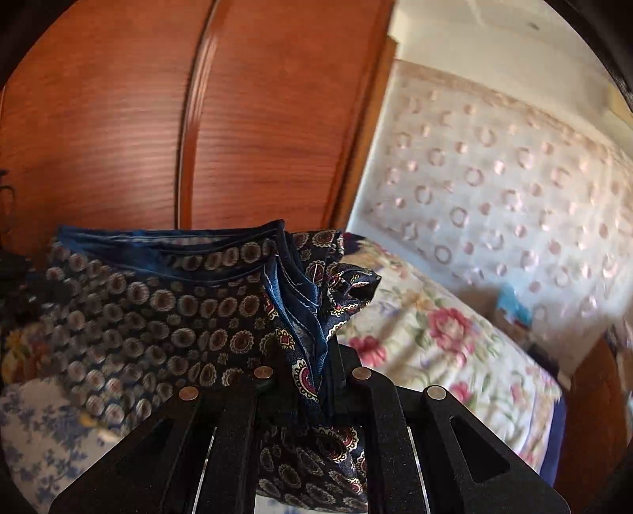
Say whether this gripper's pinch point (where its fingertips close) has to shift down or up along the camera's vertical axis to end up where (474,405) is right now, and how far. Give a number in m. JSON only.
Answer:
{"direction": "down", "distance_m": 0.424}

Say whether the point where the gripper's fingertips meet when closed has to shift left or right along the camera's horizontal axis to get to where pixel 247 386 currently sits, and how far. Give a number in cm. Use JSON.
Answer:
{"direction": "left", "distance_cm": 2.0}

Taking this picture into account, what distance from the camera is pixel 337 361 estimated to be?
0.270 ft

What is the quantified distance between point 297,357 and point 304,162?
0.923m

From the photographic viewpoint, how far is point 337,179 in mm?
1076

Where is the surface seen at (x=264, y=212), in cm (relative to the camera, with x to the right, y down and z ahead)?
(-17.4, -18.9, 90.1)

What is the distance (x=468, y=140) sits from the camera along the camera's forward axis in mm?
1291

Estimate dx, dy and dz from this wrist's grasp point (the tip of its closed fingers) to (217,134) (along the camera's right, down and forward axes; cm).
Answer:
(-27.6, -41.4, 48.5)

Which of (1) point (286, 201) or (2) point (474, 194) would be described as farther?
(2) point (474, 194)

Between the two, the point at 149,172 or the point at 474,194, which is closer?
the point at 149,172

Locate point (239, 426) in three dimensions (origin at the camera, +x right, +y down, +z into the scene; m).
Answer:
(-0.018, 0.042, 0.050)

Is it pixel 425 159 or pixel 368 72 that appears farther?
pixel 425 159

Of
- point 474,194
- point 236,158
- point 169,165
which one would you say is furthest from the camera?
point 474,194

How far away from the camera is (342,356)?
0.282 feet

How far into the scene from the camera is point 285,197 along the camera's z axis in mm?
935

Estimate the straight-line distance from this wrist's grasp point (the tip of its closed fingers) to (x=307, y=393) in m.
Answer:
0.059

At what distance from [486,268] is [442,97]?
4.302 ft

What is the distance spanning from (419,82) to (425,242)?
1.324 m

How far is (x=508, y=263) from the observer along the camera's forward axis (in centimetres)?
128.0

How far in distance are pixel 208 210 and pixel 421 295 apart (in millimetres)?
928

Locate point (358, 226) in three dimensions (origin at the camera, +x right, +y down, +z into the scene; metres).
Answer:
(0.440, -0.326, 2.185)

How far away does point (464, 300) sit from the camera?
157.1 cm

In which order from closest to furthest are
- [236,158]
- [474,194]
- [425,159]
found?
[236,158] < [474,194] < [425,159]

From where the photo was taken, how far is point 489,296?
4.651 ft

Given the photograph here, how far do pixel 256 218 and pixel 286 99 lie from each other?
453mm

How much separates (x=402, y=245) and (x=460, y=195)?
63.8 cm

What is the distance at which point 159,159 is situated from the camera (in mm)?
560
